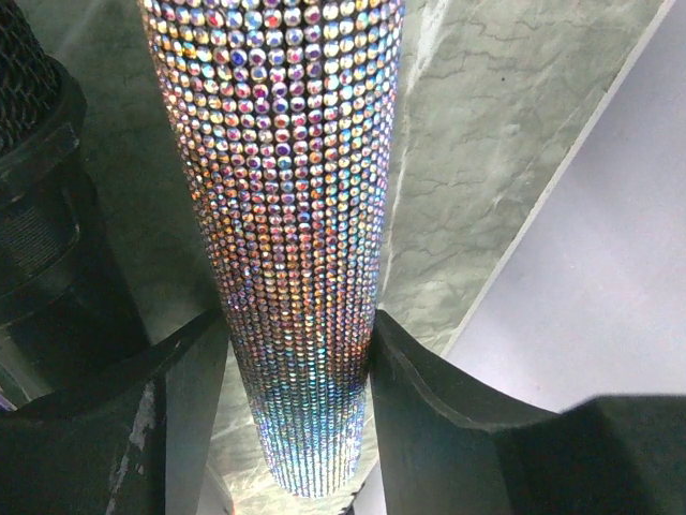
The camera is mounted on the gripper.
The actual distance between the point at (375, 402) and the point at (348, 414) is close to 2.3 centimetres.
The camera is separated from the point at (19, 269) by 7.1 centimetres.
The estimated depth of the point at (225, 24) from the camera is 6.5 centimetres.
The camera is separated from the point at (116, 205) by 11.1 centimetres.
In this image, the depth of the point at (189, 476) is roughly 10.5 centimetres.
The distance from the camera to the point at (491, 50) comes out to 11.2 centimetres.
